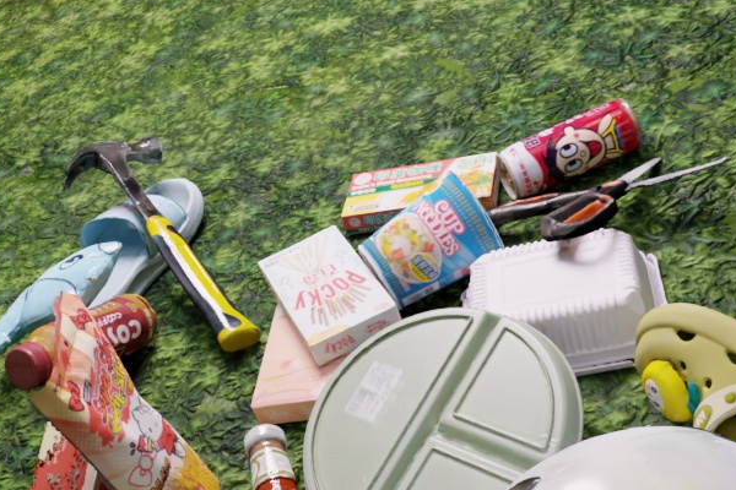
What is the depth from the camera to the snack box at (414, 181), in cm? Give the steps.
Edges: (342, 206), (499, 180)
Real size parallel to the image plane ≈ 16.1 cm
Size in pixels = √((499 - 342)² + (206 - 180)²) = 159 px
Focal length ≈ 1130 px
Distance from the camera = focal length · real size / size in pixels = 1130 · 16.1 / 159 = 114.4 cm
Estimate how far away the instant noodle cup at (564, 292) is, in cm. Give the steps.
Edges: (462, 300), (667, 300)
Real size parallel to the image plane ≈ 17.1 cm
Size in pixels = 667 - 462 = 205 px
Distance from the camera = focal length · real size / size in pixels = 1130 · 17.1 / 205 = 94.3 cm
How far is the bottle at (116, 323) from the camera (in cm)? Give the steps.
Edges: (6, 371), (155, 313)
Real size parallel to the image plane ≈ 15.0 cm
Size in pixels = √((155 - 6)² + (371 - 313)²) = 160 px
Distance from the camera = focal length · real size / size in pixels = 1130 · 15.0 / 160 = 105.9 cm
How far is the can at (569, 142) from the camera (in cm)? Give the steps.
Edges: (502, 179), (636, 120)
Real size parallel to the image plane ≈ 14.3 cm
Size in pixels = √((636 - 502)² + (179 - 120)²) = 146 px
Distance from the camera = focal length · real size / size in pixels = 1130 · 14.3 / 146 = 110.7 cm
